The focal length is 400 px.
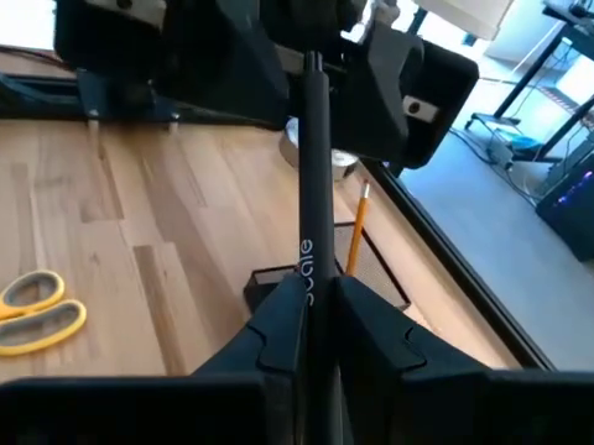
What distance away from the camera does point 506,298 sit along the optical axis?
6.783ft

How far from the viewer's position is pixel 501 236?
2.48 m

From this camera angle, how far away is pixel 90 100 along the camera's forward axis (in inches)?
20.21

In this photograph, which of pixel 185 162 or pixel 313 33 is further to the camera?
pixel 185 162

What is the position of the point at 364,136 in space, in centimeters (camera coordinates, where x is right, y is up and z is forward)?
(2.7, 3.4, 16.1)

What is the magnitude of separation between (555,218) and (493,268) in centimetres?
96.8

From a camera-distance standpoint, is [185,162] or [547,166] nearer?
[185,162]

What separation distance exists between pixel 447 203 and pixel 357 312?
8.505 ft

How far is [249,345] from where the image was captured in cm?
6.6

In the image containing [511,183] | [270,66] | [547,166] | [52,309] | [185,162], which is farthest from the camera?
[547,166]

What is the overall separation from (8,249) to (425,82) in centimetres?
38.3

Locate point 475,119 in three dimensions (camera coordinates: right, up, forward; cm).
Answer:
(153.8, 89.0, 351.2)

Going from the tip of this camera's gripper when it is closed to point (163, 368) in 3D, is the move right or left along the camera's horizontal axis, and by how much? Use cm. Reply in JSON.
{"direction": "left", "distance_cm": 12.2}

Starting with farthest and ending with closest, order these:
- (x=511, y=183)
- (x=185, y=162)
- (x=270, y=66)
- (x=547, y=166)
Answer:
1. (x=547, y=166)
2. (x=511, y=183)
3. (x=185, y=162)
4. (x=270, y=66)

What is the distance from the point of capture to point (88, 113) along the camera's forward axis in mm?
499

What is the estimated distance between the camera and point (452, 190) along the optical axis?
8.680 feet

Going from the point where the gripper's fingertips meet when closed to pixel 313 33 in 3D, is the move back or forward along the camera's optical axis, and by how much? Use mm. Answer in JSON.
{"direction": "forward", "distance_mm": 58}

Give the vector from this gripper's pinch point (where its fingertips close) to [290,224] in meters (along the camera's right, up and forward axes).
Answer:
(-0.016, 0.016, 0.418)

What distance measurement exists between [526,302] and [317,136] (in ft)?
7.70

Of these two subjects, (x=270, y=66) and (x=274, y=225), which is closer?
(x=270, y=66)

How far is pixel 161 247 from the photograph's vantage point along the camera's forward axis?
16.83 inches

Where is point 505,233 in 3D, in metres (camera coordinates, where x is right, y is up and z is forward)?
(1.283, -0.066, 2.516)

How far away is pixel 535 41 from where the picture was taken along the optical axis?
444.4cm

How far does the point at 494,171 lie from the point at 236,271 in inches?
123.12

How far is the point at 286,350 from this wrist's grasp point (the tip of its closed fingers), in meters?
0.04

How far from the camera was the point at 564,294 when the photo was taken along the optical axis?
2.29 metres

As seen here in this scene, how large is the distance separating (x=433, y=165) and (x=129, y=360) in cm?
274.3
